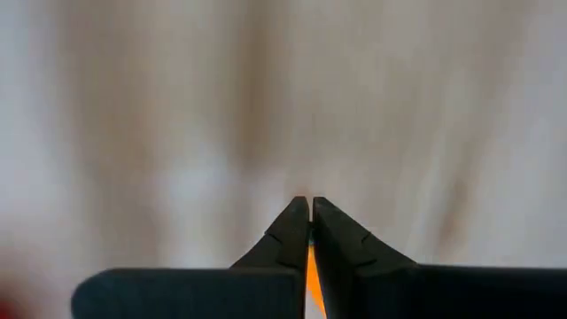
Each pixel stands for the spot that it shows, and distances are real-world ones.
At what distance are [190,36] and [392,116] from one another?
9.0cm

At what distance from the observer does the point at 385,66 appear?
12.0 cm

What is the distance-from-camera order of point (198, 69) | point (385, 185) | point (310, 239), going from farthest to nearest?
point (385, 185) > point (198, 69) > point (310, 239)

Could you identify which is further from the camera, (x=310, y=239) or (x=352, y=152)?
(x=352, y=152)

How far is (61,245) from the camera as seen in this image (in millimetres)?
134

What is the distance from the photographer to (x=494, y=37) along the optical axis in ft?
0.392

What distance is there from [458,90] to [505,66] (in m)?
0.022

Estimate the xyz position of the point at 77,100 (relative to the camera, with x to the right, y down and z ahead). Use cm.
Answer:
(-8.3, -2.4, 11.3)

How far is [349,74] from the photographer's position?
0.392ft

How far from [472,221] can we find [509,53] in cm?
8.3

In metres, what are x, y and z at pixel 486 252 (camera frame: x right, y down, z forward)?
(0.112, 0.050, 0.159)

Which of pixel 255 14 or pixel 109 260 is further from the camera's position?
pixel 109 260

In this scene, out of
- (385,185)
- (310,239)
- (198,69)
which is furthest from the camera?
(385,185)

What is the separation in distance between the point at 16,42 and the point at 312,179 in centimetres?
12.6

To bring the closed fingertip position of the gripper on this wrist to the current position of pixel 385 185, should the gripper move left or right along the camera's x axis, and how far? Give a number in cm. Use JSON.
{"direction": "right", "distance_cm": 3.8}

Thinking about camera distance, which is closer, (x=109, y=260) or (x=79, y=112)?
(x=79, y=112)

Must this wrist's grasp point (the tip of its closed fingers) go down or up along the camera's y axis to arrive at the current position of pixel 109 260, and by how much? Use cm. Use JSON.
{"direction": "down", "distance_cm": 2.9}

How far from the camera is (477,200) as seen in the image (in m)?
0.146

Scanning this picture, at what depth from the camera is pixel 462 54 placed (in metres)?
0.121

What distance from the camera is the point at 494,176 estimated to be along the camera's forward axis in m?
0.143

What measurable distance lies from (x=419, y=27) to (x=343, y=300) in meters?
0.108

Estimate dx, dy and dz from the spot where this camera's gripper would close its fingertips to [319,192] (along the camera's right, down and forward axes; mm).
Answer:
(6, -4, 27)

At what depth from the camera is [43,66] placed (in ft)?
0.354

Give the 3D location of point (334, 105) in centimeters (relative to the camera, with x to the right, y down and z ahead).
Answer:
(2.1, -2.4, 12.3)

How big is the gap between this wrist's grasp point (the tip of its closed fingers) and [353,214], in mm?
41

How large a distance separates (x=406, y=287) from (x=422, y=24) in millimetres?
112

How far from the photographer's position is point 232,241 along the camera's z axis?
141 millimetres
